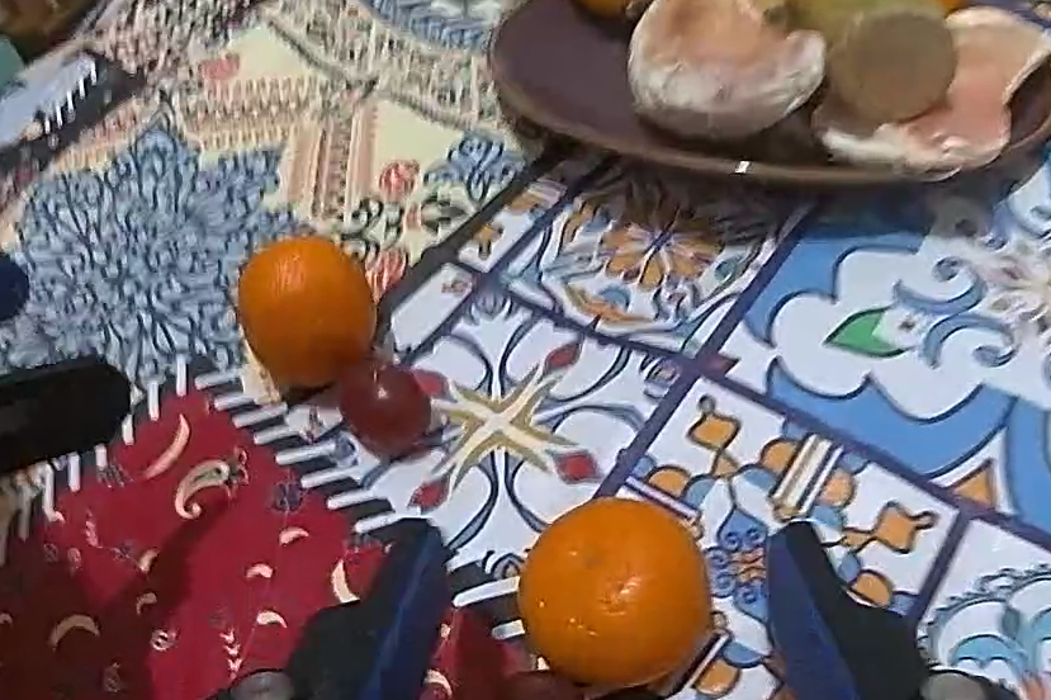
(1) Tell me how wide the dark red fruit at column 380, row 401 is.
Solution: 2.3 cm wide.
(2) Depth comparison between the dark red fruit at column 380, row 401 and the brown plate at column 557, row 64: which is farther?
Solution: I think the brown plate.
